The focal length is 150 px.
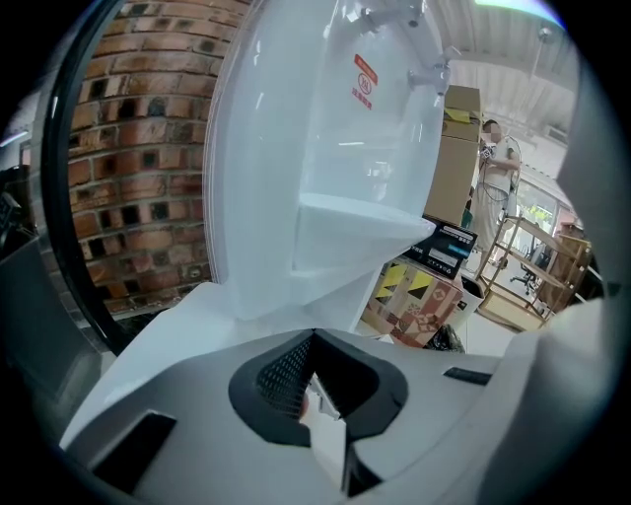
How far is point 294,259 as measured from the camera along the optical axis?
6.9cm

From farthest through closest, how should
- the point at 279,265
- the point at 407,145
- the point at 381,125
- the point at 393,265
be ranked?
1. the point at 393,265
2. the point at 407,145
3. the point at 381,125
4. the point at 279,265

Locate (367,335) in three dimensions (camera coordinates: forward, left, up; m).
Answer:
(0.498, -0.194, -0.322)

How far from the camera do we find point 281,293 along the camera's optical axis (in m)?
0.07

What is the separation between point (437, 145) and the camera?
0.17 meters

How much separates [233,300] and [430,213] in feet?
1.47

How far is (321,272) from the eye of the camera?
8.0cm

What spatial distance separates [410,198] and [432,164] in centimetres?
7.0

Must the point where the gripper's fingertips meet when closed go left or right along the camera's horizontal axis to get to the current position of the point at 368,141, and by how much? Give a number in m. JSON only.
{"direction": "right", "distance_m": 0.039}

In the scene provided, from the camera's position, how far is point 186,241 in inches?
12.47

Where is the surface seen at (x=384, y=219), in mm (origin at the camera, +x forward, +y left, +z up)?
(68, -33, 15)

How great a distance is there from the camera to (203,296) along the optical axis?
73 millimetres

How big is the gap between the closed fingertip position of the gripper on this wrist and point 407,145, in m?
0.23

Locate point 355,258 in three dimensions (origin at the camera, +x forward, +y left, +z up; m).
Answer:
(0.084, -0.023, -0.005)

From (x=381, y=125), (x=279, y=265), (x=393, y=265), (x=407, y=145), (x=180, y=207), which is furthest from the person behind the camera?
(x=393, y=265)

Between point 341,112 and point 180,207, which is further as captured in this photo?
point 180,207

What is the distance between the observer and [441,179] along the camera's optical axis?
0.951ft

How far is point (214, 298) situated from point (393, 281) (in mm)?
492

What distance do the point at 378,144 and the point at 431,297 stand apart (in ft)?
1.45

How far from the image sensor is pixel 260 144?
0.130 ft

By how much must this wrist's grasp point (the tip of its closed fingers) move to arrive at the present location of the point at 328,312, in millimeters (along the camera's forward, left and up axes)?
(281, -28, -117)

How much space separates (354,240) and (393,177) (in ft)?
0.49

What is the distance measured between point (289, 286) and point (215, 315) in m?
0.04

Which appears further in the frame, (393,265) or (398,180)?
(393,265)

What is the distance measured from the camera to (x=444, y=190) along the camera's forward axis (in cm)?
29.2

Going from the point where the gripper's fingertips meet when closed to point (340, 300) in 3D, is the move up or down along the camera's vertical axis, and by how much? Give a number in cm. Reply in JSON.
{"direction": "down", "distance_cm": 7.1}

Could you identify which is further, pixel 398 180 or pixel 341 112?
pixel 398 180
